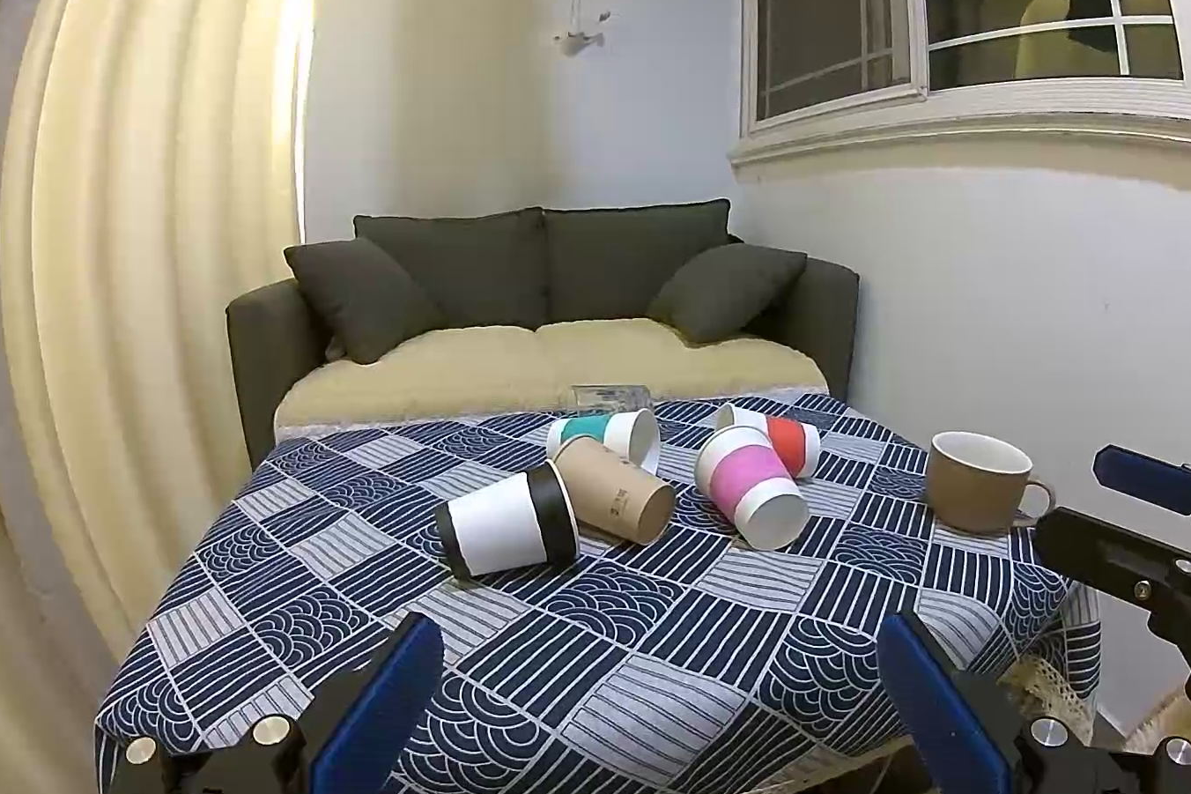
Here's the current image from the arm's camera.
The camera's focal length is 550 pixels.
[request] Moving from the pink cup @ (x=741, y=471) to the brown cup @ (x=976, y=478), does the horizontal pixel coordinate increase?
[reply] yes
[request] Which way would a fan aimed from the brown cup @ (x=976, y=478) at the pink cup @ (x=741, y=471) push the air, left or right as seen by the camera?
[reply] left
